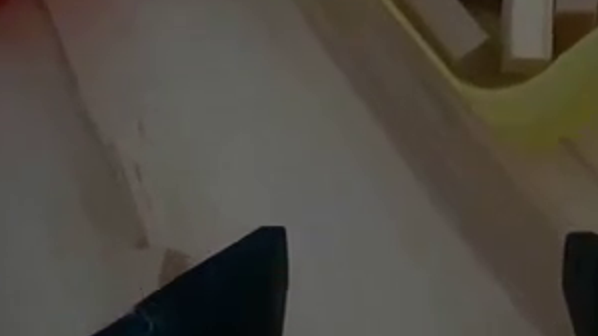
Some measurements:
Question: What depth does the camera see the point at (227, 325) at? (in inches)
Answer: 3.1 in.

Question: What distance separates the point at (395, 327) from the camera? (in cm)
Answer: 22.9 cm.

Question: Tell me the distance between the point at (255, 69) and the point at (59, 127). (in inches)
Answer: 4.4 in.

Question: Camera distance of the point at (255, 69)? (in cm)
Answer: 29.5 cm.

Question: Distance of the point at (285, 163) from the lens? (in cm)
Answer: 27.1 cm.

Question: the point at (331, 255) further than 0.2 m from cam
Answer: Yes.

